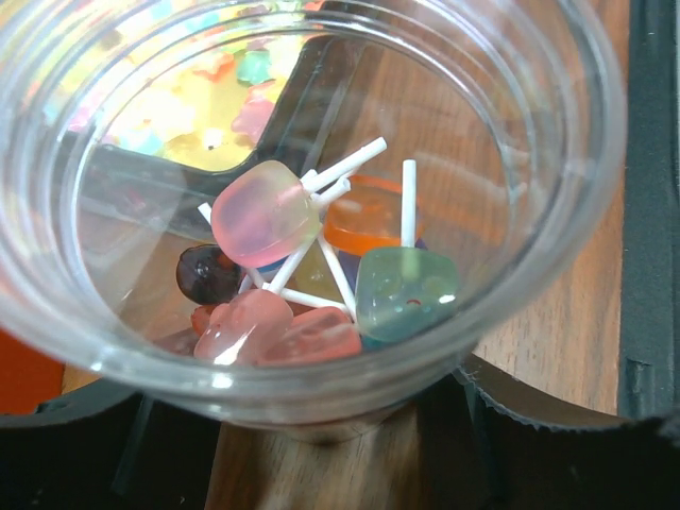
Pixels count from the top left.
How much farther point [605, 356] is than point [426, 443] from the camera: 2.5 centimeters.
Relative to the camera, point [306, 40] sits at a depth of 21.1 centimeters.
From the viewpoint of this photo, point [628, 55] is 21.5 centimeters away.
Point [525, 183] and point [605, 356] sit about 7.8 centimeters from each other.
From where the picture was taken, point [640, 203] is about 18.0 centimeters away.
